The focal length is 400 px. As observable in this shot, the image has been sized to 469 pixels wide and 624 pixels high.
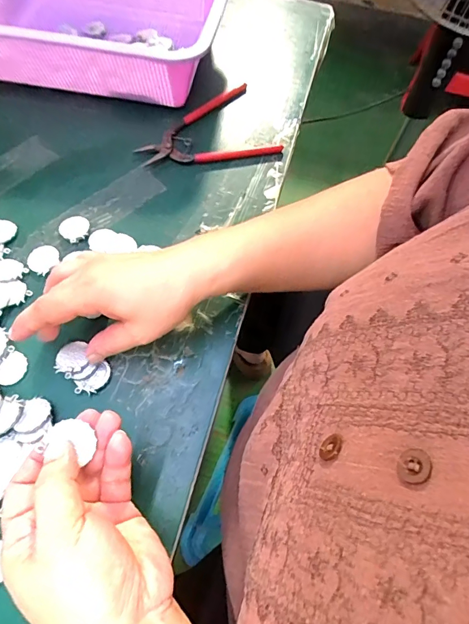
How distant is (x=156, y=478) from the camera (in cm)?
28.8

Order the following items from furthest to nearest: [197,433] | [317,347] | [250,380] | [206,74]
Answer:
1. [250,380]
2. [206,74]
3. [197,433]
4. [317,347]

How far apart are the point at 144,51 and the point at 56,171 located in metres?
0.182

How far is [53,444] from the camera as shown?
221mm

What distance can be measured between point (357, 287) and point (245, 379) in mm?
869

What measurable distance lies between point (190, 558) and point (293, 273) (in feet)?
2.553

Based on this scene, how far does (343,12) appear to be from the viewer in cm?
181.4

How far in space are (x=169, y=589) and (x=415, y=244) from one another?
8.76 inches

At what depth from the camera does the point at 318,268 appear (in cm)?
31.1

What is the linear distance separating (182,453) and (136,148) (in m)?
0.313

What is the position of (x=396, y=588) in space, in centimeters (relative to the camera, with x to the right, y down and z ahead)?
(5.3, 9.1, 12.9)

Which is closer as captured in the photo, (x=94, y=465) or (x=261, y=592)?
(x=261, y=592)

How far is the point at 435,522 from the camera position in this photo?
0.135m

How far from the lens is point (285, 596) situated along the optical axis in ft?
0.523

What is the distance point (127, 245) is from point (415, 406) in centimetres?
28.9

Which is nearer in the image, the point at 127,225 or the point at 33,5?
the point at 127,225

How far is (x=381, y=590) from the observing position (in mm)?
132

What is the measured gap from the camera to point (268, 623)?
0.532 feet

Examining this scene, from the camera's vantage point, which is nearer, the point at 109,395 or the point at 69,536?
the point at 69,536

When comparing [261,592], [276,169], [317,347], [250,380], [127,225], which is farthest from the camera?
[250,380]

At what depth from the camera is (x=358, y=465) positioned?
162mm

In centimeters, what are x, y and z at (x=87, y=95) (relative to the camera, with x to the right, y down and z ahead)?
(-16.5, -24.3, 44.3)

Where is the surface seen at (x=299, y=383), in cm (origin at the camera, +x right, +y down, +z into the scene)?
(3.7, 4.1, 22.8)
